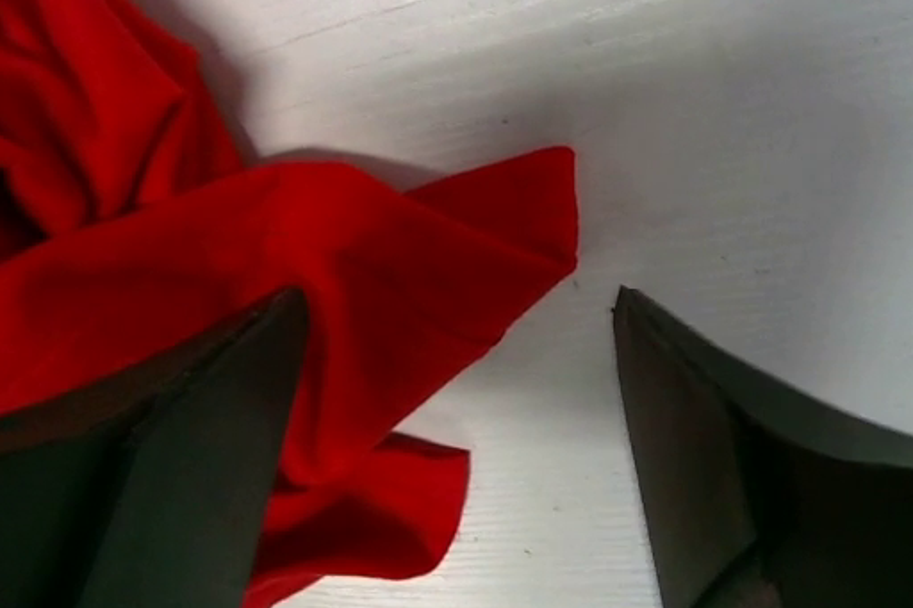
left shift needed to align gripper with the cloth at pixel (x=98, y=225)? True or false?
True

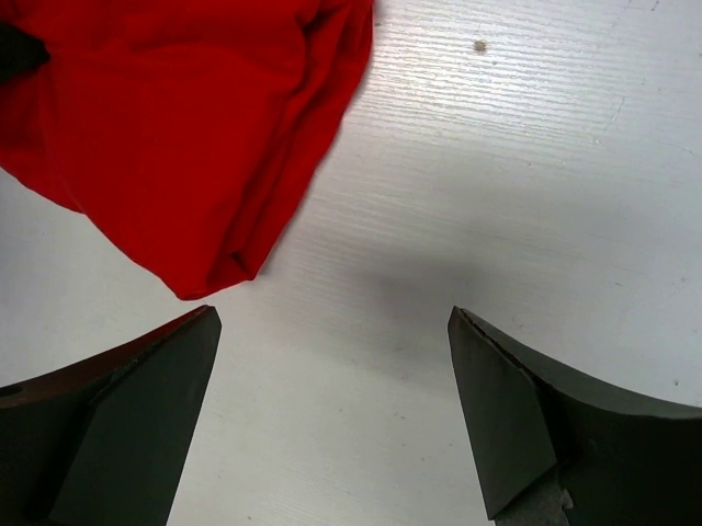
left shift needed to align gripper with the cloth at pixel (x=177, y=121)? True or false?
True

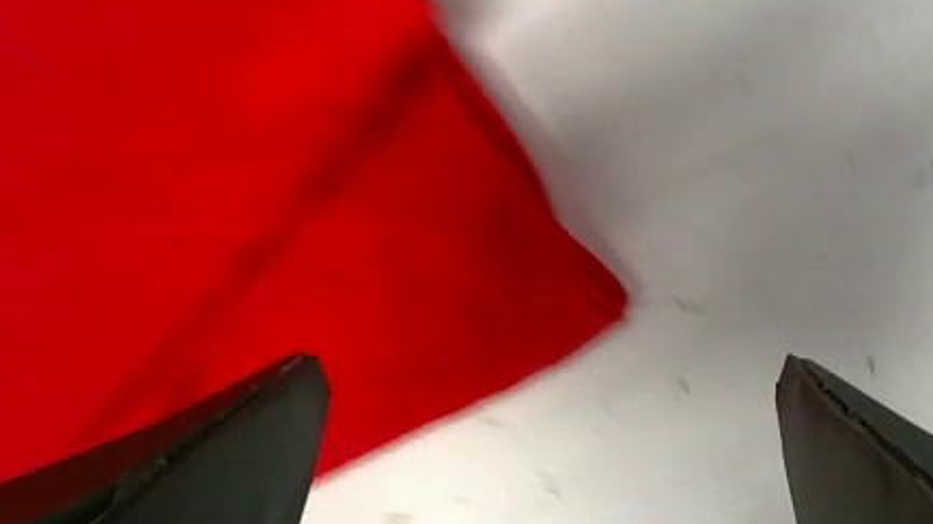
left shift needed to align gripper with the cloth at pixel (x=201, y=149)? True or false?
True

